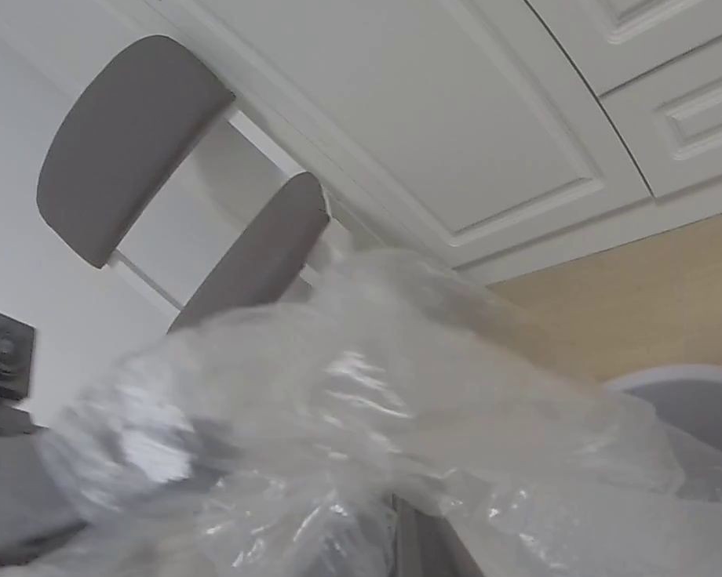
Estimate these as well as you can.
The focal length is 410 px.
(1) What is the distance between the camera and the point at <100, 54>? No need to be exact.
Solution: around 65 centimeters
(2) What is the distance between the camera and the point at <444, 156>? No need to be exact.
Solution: around 59 centimeters
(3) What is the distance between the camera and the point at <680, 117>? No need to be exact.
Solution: around 38 centimeters
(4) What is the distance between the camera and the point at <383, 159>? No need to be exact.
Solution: around 64 centimeters
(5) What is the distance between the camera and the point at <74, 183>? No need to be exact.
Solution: around 59 centimeters
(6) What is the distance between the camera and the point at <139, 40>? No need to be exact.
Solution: around 54 centimeters
